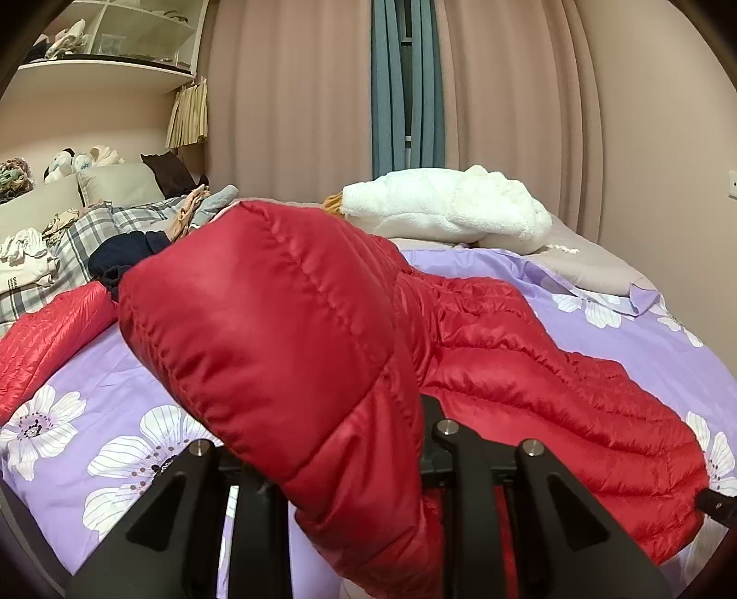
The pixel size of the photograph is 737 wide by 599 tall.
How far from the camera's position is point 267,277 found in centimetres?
6.0

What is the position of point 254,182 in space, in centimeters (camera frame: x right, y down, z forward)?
(-64.0, -65.8, 138.3)

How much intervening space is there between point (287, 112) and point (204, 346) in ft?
5.124

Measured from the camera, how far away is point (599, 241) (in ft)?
3.712

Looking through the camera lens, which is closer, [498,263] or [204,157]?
[498,263]

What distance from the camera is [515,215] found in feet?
1.829

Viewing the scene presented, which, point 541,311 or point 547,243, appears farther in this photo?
point 547,243

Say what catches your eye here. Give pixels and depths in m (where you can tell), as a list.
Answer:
- white fleece garment (441,208): 0.600 m
- purple flowered bed sheet (645,332)
- plaid blanket (82,240)
- dark navy garment (125,254)
- red quilted puffer jacket (530,369): 0.124 m

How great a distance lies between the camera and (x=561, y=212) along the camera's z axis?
1163mm

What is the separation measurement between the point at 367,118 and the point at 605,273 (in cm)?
118.7

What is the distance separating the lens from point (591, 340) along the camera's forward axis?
356 mm

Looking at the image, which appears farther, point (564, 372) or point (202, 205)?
point (202, 205)

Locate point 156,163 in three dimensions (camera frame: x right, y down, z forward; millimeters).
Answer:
(-1090, -703, 1011)

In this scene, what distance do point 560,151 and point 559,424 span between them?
1.486 m

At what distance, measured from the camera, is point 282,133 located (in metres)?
1.247

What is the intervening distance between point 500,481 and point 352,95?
1.496 m

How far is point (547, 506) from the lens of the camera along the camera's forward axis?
44 mm

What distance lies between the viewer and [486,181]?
1.998ft
